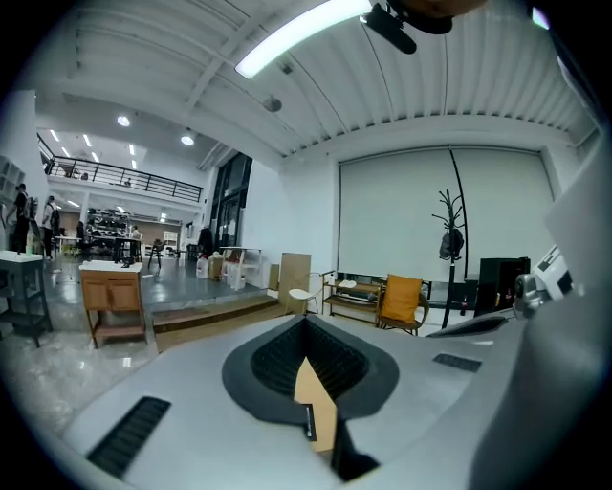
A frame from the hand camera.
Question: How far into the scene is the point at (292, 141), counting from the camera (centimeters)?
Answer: 225.1cm

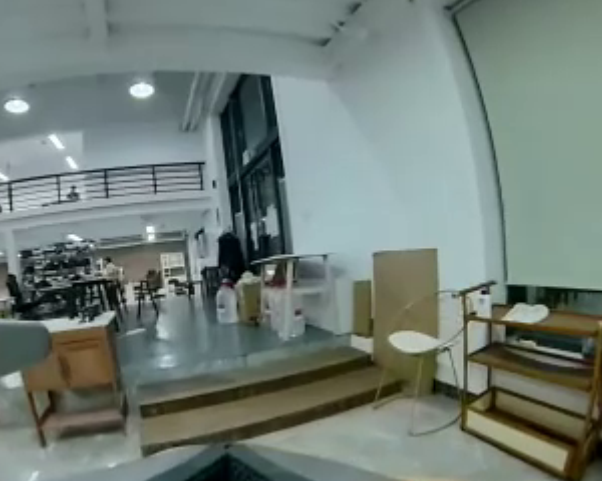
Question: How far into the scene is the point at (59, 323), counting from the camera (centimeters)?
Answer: 145.9cm

